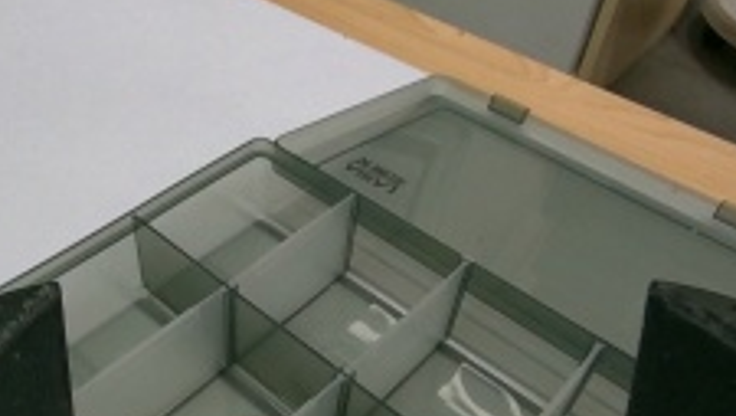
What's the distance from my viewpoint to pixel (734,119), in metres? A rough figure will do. 1.58
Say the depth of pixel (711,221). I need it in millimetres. 323
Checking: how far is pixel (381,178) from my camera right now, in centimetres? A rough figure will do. 31
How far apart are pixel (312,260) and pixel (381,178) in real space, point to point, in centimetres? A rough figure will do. 7
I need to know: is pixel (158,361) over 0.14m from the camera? yep
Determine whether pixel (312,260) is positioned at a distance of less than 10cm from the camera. nope
